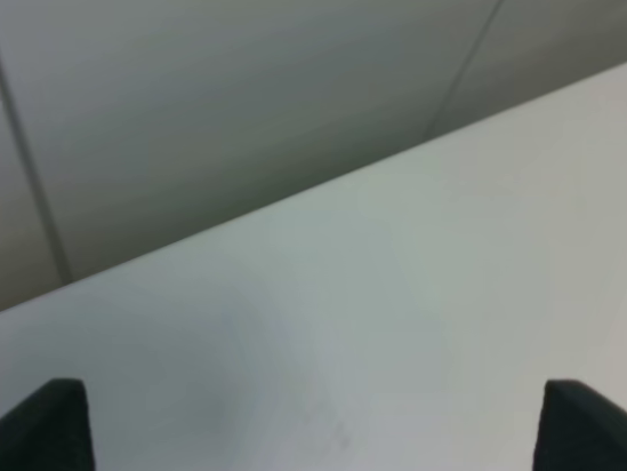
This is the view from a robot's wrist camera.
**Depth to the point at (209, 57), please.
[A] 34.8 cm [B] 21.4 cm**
A

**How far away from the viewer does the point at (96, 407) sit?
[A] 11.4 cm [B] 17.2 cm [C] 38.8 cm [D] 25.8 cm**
D

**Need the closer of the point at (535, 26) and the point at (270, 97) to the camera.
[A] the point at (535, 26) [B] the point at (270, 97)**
B

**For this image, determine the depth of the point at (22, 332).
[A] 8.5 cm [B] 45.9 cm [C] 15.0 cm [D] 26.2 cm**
D

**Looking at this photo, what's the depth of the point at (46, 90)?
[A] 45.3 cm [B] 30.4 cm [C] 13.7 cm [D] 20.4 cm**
B

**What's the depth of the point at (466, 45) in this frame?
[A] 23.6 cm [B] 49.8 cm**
B

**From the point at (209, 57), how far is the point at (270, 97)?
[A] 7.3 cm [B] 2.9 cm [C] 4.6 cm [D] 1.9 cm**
A

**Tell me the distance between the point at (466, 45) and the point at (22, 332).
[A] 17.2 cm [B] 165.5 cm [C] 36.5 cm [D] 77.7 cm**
C

